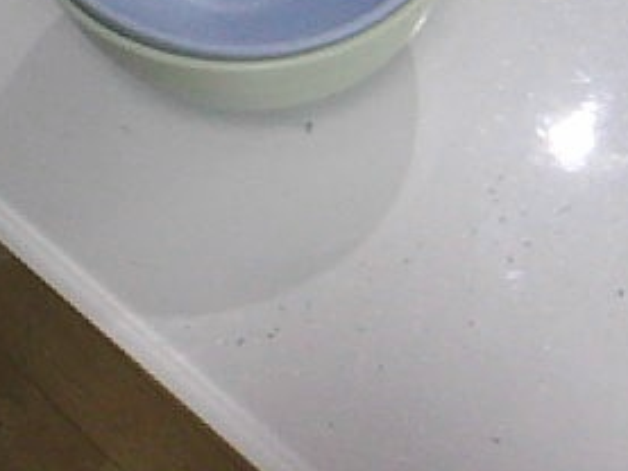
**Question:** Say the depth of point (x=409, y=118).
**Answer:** 14.5 in

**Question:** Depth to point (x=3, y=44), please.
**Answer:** 15.3 in

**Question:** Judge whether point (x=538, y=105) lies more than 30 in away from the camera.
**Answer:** Nope

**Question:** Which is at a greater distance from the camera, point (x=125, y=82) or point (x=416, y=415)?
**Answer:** Point (x=125, y=82)

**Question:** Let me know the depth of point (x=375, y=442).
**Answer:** 12.6 in

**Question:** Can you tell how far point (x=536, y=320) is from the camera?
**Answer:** 13.2 in

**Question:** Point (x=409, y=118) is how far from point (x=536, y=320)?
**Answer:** 3.2 in

